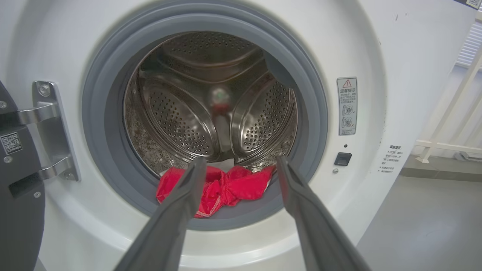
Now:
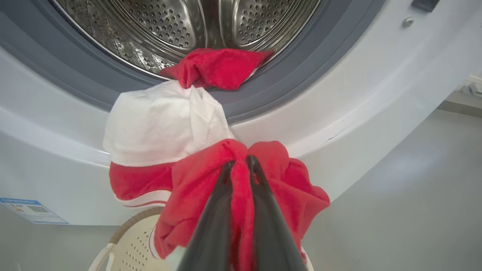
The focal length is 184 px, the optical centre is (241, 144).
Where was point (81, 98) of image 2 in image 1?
[150, 217]
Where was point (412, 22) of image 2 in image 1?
[337, 171]
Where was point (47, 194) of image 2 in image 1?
out of view
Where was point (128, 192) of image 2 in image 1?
out of view
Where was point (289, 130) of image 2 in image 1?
[280, 231]
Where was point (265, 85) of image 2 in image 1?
[260, 205]
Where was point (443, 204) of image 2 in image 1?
out of view
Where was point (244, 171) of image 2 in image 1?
moved
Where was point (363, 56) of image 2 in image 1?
[315, 188]
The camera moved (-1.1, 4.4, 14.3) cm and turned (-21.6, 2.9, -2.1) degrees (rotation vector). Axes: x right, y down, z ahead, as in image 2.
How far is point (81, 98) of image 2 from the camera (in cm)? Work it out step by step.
Match in image 1: (150, 217)
Lens distortion: too large to triangulate
Depth by eye ≈ 17.5 cm
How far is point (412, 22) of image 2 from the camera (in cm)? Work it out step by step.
Match in image 1: (337, 171)
Lens distortion: too large to triangulate
Depth by eye ≈ 15.0 cm
